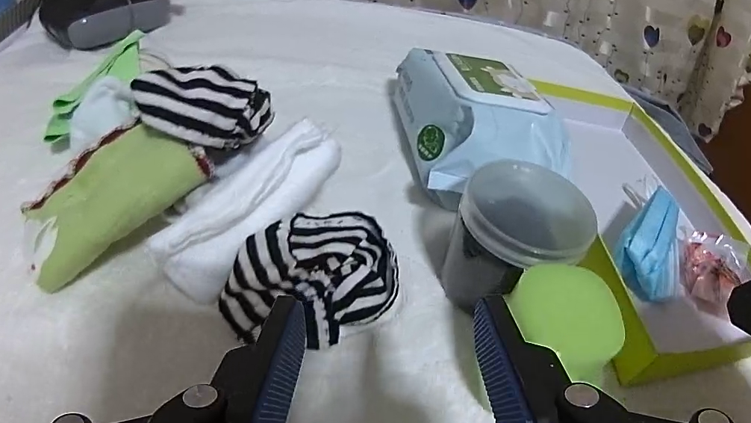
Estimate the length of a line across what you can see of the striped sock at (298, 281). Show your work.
Physical size ~ 8.2 cm
Opposite edges: (225, 281), (399, 281)
Size in pixels = 399 - 225 = 174 px
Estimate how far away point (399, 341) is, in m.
0.21
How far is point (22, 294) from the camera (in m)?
0.18
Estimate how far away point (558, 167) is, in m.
0.27
